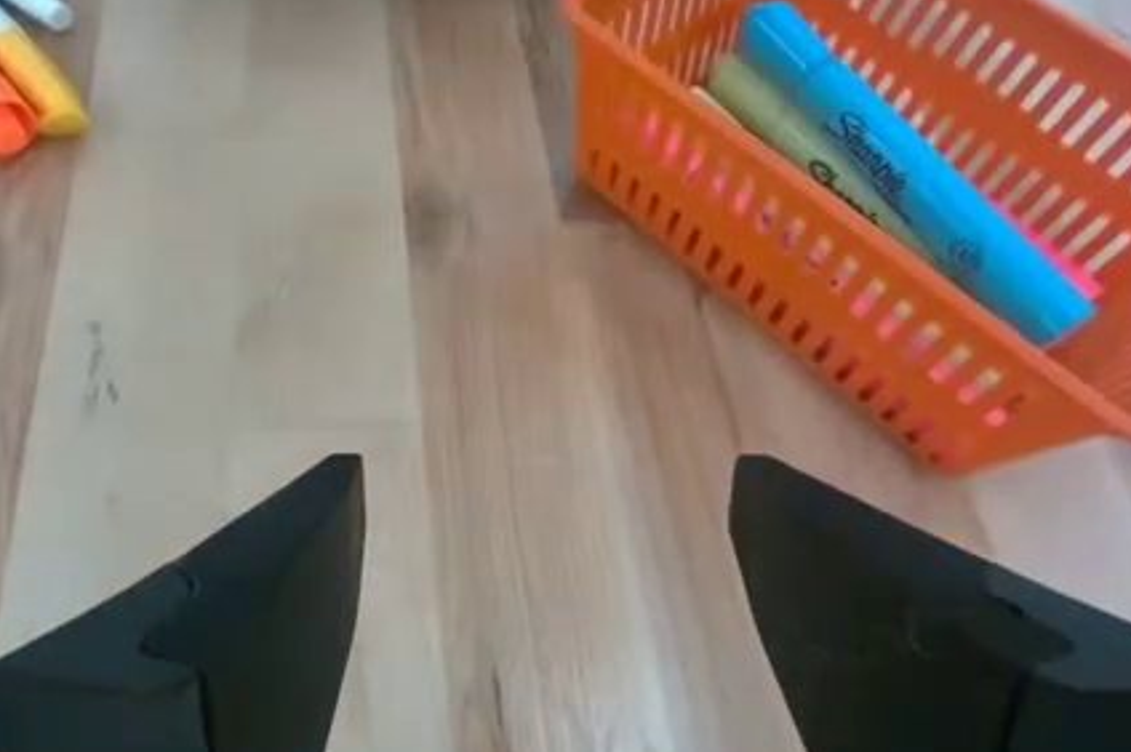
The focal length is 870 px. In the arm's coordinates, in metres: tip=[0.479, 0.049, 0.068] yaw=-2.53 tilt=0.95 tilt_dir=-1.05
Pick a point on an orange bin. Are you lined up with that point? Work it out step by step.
Orange bin: at (1118, 161)
Spot straight below the gripper: (469, 643)
Gap right in the image ≈ 0.167 m
Gap up in the image ≈ 0.118 m
Image right, in the arm's axes = (cos(yaw), sin(yaw)) = (cos(-2.53), sin(-2.53)) = (-0.819, -0.574)
Image up, in the arm's axes = (-sin(yaw), cos(yaw)) = (0.574, -0.819)
Move = gap right × image right + gap up × image up = 0.167 × (-0.819, -0.574) + 0.118 × (0.574, -0.819) = (-0.069, -0.193) m
Goal = tip + move = (0.479, 0.049) + (-0.069, -0.193) = (0.410, -0.144) m
Length of the move = √((-0.069)² + (-0.193)²) = 0.205 m
Lined up (within 0.02 m)? 0.205 ≥ 0.02, so no
